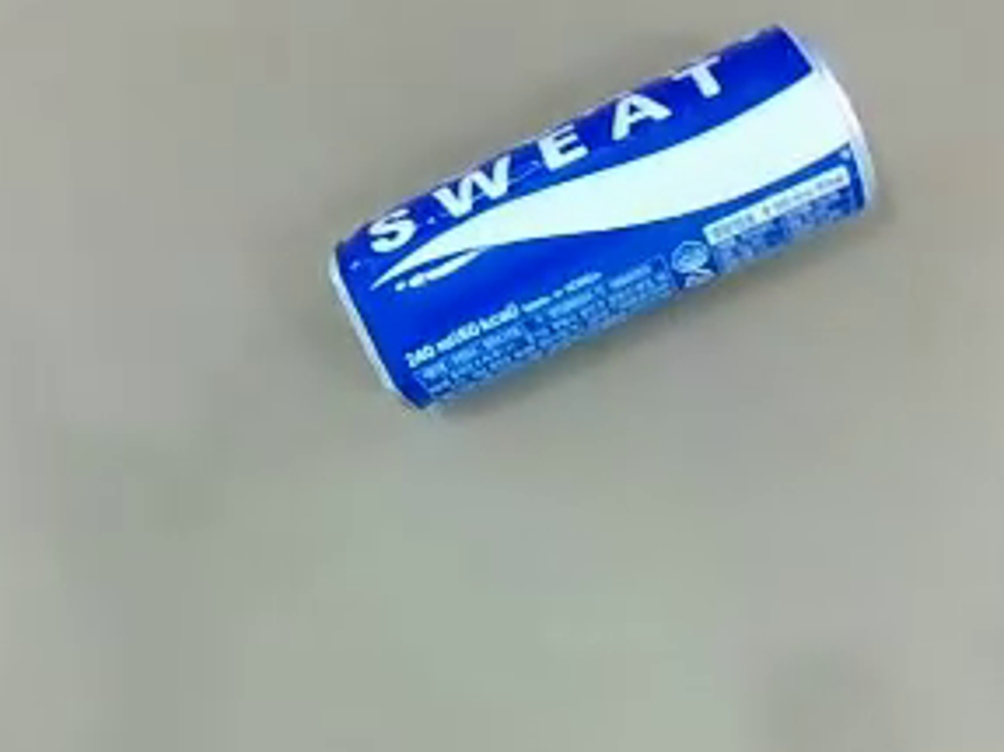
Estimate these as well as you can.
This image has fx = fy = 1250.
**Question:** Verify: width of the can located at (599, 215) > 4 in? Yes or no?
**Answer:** no

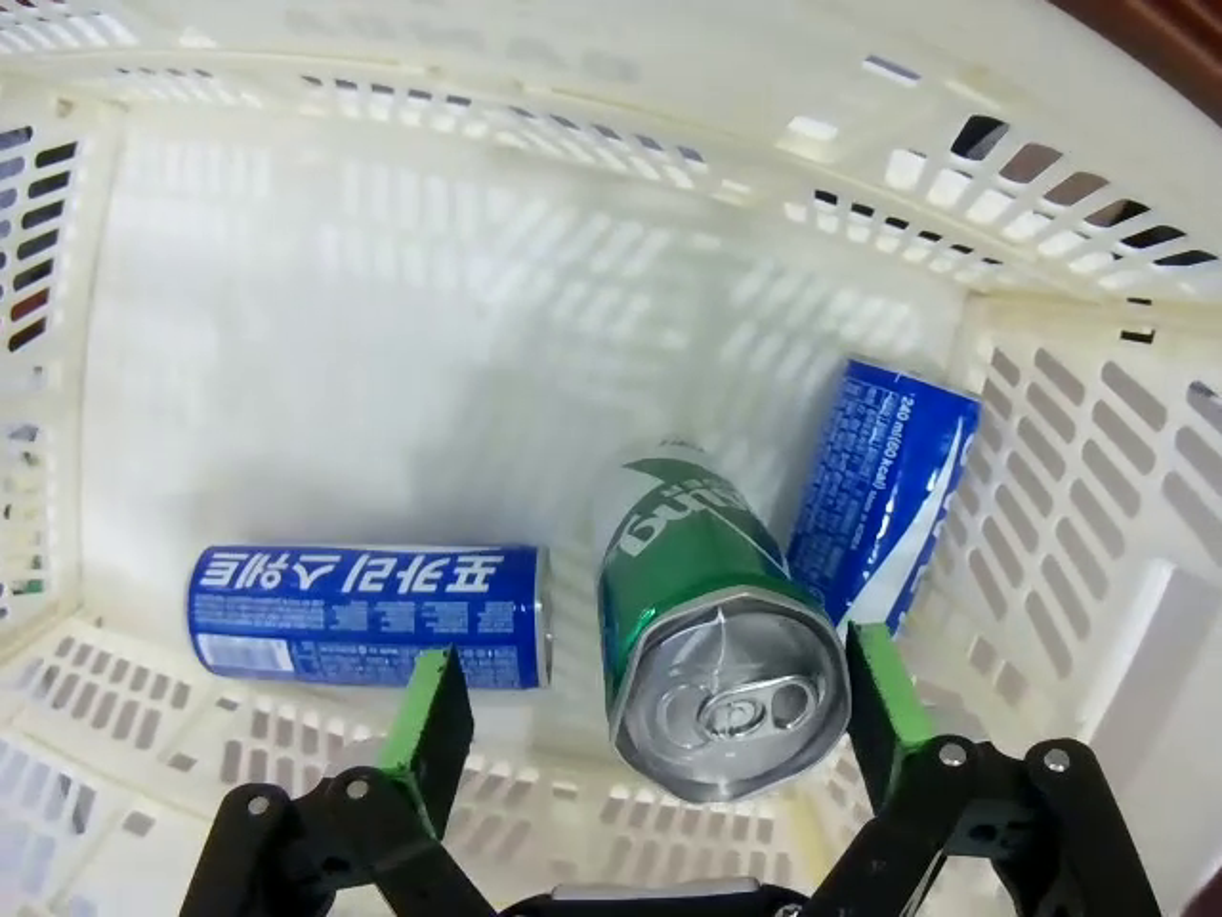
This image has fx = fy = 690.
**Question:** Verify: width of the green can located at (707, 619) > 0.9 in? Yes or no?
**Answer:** yes

